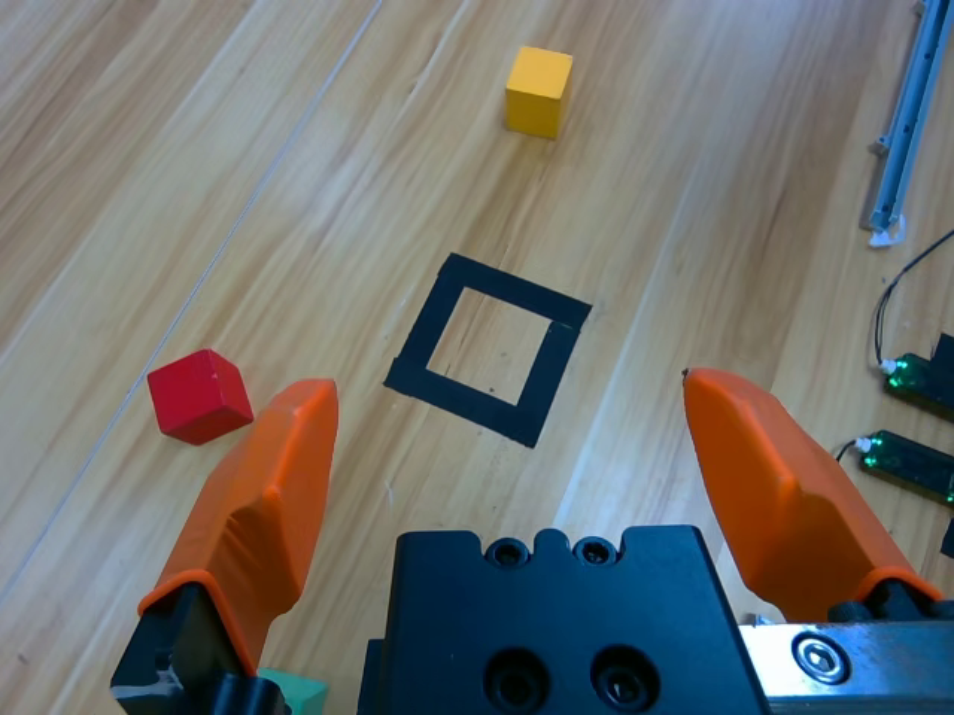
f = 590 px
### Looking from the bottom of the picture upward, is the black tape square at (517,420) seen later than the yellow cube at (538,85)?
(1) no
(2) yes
(1)

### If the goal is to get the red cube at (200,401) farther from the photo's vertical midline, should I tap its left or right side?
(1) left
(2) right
(2)

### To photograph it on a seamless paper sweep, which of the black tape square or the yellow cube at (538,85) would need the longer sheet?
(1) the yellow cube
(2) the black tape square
(2)

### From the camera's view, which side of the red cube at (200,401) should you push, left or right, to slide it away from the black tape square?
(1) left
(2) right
(2)

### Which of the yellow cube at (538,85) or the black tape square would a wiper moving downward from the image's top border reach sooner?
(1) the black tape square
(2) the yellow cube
(2)

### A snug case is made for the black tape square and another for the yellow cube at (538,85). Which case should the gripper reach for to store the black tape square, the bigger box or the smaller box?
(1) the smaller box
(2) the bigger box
(2)

